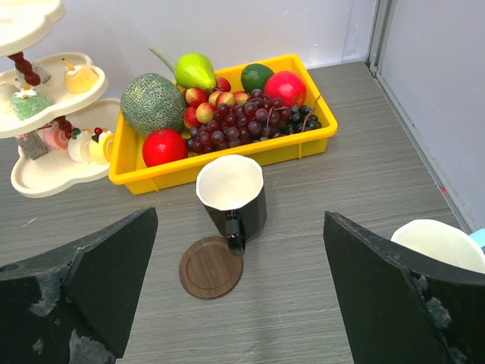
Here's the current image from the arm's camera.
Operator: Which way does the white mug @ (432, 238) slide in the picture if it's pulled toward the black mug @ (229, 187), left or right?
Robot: left
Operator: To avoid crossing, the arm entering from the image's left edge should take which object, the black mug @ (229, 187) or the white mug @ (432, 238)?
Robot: the black mug
